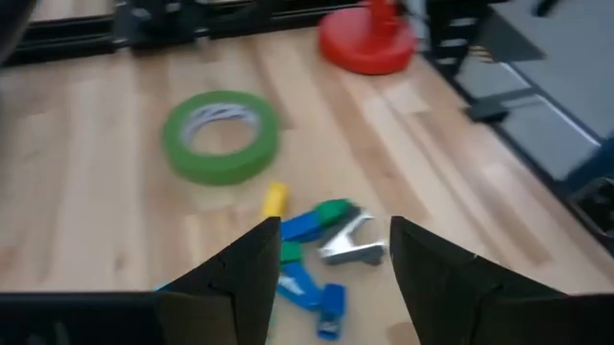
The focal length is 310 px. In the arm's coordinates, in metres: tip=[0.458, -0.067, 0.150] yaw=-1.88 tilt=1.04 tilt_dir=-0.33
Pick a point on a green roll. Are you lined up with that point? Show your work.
Green roll: pixel (205, 168)
Where the gripper would land if lowered straight down: (318, 331)
Gap right in the image ≈ -0.105 m
Gap up in the image ≈ 0.137 m
Image right, in the arm's axes = (cos(yaw), sin(yaw)) = (cos(-1.88), sin(-1.88)) = (-0.304, -0.953)
Image up, in the arm's axes = (-sin(yaw), cos(yaw)) = (0.953, -0.304)
Move = gap right × image right + gap up × image up = -0.105 × (-0.304, -0.953) + 0.137 × (0.953, -0.304) = (0.162, 0.058) m
New position = tip + move = (0.458, -0.067) + (0.162, 0.058) = (0.620, -0.009) m
Distance to move = √(0.162² + 0.058²) = 0.172 m
Lined up (within 0.02 m)? 0.172 ≥ 0.02, so no
